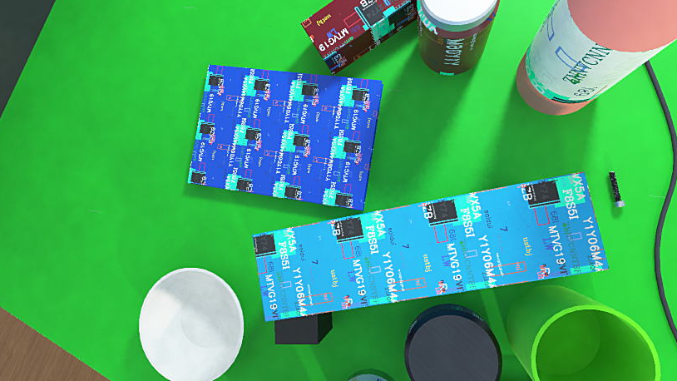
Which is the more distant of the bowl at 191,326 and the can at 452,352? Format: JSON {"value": "bowl"}
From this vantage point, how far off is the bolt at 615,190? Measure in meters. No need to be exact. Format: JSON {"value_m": 0.37}
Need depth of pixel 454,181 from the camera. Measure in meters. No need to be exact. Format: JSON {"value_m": 0.40}
